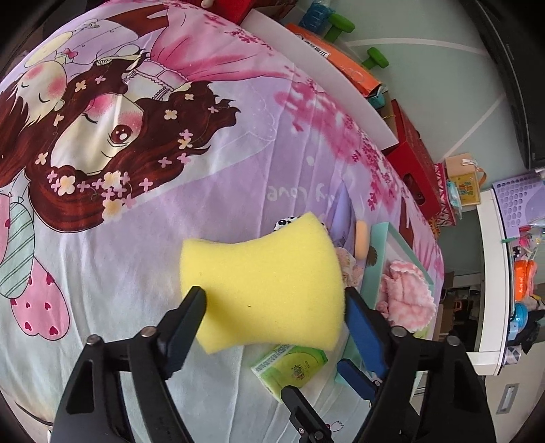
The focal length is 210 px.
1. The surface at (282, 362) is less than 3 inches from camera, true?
No
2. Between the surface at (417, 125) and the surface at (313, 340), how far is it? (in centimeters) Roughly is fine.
About 81 centimeters
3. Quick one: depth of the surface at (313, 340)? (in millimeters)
About 114 millimeters
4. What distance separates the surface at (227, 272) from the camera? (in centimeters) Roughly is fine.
About 12 centimeters
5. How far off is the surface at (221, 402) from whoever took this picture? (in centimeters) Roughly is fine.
About 13 centimeters
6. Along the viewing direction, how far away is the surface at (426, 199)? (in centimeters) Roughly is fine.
About 52 centimeters
